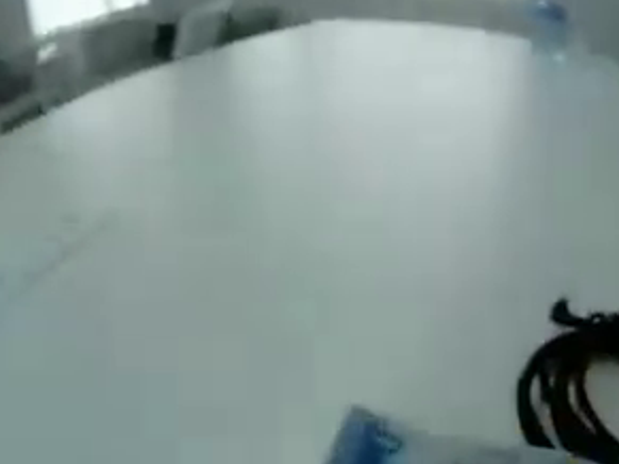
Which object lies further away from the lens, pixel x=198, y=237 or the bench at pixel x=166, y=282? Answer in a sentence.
When pixel x=198, y=237 and the bench at pixel x=166, y=282 are compared by camera distance, the farther is pixel x=198, y=237.
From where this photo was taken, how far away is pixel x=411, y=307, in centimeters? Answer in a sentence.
From the viewpoint of this photo, pixel x=411, y=307 is 25.8 centimeters away.
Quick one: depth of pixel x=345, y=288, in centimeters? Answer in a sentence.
Pixel x=345, y=288 lies at roughly 27.7 centimeters from the camera.
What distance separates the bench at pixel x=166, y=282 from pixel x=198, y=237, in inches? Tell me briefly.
Straight-line distance, the bench at pixel x=166, y=282 to pixel x=198, y=237: 2.2 inches.
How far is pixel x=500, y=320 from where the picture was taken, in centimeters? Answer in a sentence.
The distance from the camera to pixel x=500, y=320 is 24.2 centimeters.
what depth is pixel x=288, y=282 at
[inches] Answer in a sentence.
Pixel x=288, y=282 sits 11.3 inches from the camera.
